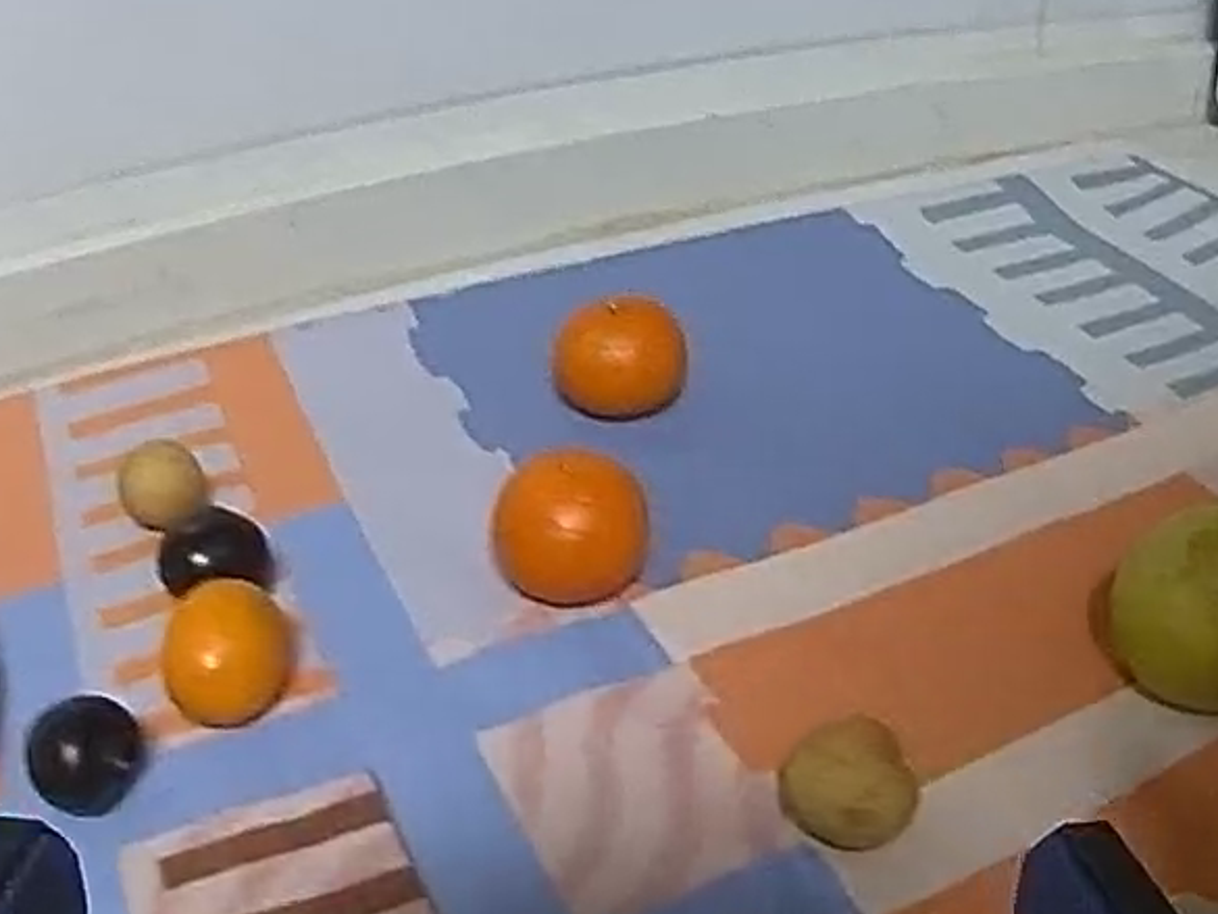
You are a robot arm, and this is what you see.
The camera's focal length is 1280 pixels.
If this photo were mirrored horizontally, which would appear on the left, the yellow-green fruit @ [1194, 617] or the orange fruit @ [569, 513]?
The yellow-green fruit.
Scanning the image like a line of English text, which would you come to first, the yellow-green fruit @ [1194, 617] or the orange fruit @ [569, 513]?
The orange fruit.
